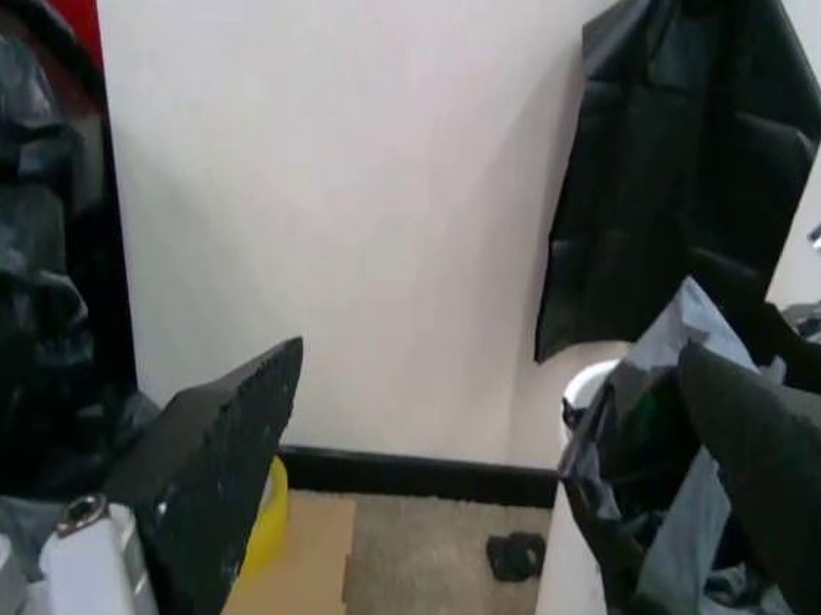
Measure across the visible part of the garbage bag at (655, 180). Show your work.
Real size ~ 25.0 cm
Edges: (568, 166), (798, 203)
Apparent size = sqrt((798 - 568)**2 + (203 - 166)**2) = 233 px
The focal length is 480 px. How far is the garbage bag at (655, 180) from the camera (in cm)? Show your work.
Distance = focal length * real size / apparent size = 480 * 25.0 / 233 = 51.5 cm
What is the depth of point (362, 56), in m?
0.482
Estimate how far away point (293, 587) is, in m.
0.461
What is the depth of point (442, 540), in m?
0.617
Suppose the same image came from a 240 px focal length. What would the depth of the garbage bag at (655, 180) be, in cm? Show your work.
Distance = focal length * real size / apparent size = 240 * 25.0 / 233 = 25.8 cm
